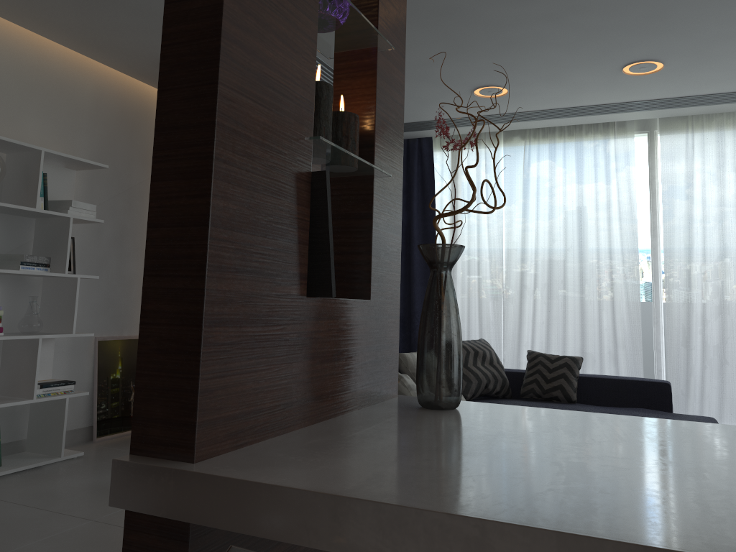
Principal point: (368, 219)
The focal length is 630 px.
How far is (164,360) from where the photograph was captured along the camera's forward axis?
0.85 metres

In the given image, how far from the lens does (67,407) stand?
3.78m

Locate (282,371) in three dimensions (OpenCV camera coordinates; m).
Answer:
(-0.14, 0.24, 1.01)

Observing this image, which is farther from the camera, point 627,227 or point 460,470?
point 627,227

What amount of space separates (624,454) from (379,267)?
62cm

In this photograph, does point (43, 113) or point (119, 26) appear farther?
point (43, 113)

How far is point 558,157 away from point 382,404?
4.64 meters

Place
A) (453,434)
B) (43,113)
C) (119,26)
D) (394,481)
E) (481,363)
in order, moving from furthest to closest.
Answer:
1. (481,363)
2. (43,113)
3. (119,26)
4. (453,434)
5. (394,481)

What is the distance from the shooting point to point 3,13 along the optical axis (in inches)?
142

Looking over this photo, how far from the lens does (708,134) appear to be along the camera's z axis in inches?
200

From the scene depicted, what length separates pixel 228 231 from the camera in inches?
35.1

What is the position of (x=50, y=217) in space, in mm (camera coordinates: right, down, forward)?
(-1933, -12, 3868)

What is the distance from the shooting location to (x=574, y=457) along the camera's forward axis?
91 cm

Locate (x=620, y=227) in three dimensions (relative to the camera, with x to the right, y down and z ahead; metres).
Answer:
(2.09, 0.07, 5.25)

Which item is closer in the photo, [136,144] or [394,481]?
[394,481]

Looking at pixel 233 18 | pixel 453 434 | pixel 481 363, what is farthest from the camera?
pixel 481 363

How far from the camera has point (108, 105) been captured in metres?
4.54

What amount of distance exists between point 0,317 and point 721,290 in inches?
193

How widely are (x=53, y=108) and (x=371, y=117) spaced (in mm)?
3443

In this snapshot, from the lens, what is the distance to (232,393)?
890 mm

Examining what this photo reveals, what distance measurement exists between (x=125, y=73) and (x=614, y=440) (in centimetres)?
431

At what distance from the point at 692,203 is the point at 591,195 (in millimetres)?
787

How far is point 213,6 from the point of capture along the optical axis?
90cm
